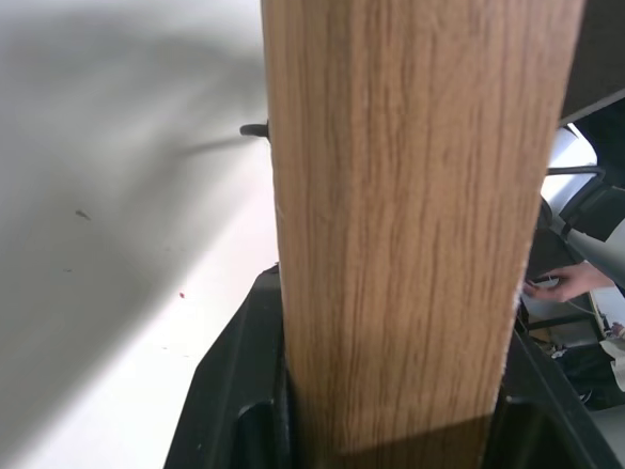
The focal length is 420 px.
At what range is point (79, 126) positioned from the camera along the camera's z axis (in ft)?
0.745

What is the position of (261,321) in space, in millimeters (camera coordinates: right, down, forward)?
(-9, 15, 74)

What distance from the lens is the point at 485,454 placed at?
0.064 m

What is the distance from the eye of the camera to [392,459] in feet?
0.207

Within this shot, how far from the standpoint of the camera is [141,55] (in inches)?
10.83

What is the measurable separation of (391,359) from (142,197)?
21.8cm

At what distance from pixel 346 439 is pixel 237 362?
0.020m

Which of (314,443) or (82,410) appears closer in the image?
(314,443)

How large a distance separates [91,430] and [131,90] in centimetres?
19.1

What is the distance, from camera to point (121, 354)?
0.677ft

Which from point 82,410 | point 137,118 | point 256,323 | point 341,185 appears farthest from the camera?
point 137,118

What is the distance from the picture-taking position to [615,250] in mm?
292

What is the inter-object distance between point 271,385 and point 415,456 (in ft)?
0.080

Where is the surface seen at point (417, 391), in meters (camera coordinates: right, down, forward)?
(0.015, 0.022, 0.060)

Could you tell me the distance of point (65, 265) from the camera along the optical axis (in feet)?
0.650

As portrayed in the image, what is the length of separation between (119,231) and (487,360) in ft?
0.689

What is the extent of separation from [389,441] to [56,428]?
173 millimetres

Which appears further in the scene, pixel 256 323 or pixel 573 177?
pixel 573 177

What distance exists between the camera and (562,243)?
314 millimetres

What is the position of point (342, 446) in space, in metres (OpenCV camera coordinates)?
(0.004, 0.031, 0.062)

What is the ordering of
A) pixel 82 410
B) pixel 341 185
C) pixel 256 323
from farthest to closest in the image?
pixel 82 410 → pixel 256 323 → pixel 341 185

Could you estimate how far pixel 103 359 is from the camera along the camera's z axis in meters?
0.199
